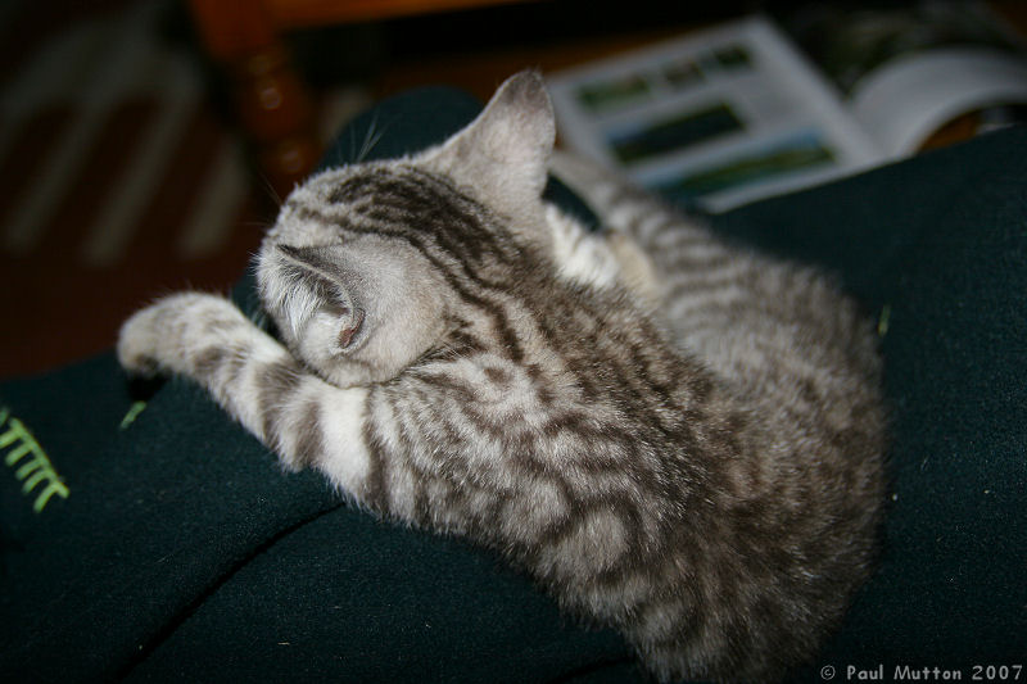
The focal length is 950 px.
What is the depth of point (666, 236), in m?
0.435
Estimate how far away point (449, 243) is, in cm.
32.3
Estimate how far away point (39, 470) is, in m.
0.342
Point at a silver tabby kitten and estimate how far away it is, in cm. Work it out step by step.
Location: (560, 392)
Edges: (262, 253), (873, 535)
Apparent size = √((873 − 262)² + (535 − 253)²) = 673 px
Physical size ≈ 22.0 cm
Depth = focal length × physical size / apparent size = 950 × 22.0 / 673 = 31.1 cm
